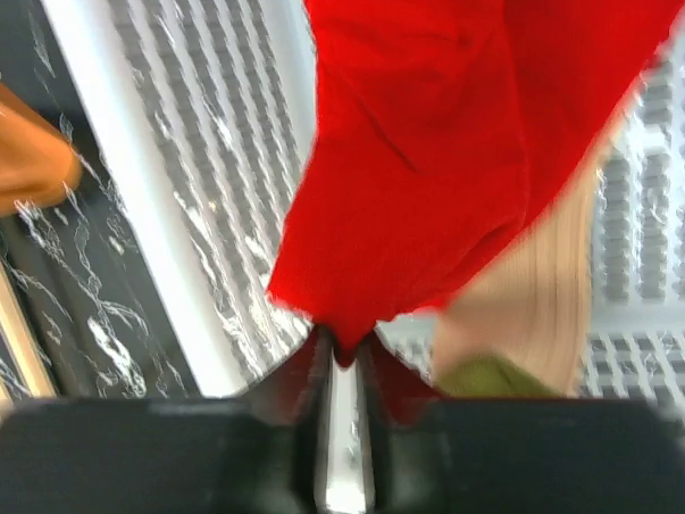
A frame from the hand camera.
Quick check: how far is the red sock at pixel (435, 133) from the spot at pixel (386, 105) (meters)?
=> 0.021
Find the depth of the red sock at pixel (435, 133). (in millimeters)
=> 161
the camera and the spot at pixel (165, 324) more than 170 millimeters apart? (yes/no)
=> Yes
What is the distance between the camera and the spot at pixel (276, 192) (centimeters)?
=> 22.2
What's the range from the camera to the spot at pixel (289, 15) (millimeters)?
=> 219
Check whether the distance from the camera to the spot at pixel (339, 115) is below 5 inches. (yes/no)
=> No
